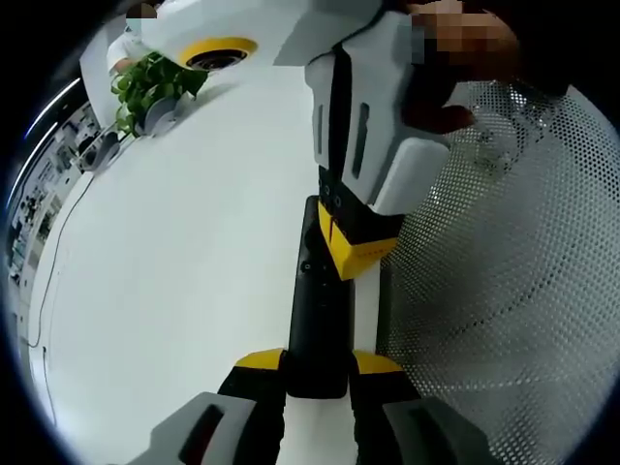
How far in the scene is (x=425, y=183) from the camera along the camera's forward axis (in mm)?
54

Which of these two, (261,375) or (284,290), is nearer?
(261,375)

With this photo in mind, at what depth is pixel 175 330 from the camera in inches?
4.84

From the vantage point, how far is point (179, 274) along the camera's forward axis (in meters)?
0.15

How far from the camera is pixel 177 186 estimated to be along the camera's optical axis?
8.06 inches

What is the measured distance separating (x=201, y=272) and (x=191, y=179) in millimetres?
138

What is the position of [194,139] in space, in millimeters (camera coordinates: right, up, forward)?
(-219, 191, 267)

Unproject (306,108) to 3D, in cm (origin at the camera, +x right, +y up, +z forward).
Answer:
(-2.4, 24.3, 29.4)

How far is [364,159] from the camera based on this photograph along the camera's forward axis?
5.6 cm

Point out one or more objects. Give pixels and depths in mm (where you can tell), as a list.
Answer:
- remote control (317, 320): 115 mm
- green plant (150, 85)
- white table (174, 291): 139 mm

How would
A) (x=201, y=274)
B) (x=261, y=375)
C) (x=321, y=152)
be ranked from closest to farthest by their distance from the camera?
(x=261, y=375) < (x=321, y=152) < (x=201, y=274)

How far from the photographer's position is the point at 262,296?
0.14 metres

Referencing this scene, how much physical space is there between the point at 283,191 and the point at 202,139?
0.22 meters

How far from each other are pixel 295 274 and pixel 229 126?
294 millimetres

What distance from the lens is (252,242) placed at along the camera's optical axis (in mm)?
161

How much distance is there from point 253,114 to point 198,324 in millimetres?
341

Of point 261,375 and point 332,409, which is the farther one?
point 332,409

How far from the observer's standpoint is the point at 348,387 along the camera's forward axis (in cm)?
10.3
